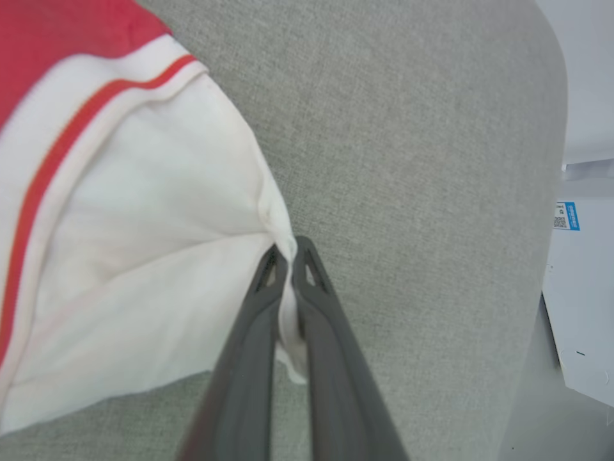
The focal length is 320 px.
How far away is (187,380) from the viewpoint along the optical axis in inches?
4.64

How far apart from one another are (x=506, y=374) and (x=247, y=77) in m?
0.264

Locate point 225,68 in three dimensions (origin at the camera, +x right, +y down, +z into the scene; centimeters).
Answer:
(-3.2, -6.3, 11.7)

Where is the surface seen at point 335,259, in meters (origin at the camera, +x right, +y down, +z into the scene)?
(0.013, 0.014, 0.147)

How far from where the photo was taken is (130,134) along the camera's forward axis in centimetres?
10.0

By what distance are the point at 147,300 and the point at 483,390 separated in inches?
8.94

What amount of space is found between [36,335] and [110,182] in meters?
0.056

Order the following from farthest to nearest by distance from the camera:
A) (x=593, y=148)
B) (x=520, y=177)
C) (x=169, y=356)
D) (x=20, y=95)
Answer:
1. (x=593, y=148)
2. (x=520, y=177)
3. (x=169, y=356)
4. (x=20, y=95)

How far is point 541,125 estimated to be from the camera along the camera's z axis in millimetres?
242

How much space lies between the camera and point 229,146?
113 mm

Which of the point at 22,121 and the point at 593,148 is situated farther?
the point at 593,148

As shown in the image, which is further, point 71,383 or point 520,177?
point 520,177

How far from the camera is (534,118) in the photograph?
0.236 meters

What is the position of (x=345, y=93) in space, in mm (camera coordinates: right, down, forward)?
(18, -64, 146)

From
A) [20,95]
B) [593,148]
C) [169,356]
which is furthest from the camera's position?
[593,148]

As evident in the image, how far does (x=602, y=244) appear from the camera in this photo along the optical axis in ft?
2.310

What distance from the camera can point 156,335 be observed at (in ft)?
0.357

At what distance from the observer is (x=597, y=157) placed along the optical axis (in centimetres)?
74.3

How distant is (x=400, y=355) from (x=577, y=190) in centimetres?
83.6

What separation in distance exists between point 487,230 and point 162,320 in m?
0.196

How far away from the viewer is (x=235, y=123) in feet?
0.374

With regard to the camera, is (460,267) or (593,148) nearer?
(460,267)

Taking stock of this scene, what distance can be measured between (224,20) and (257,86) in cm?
2.7
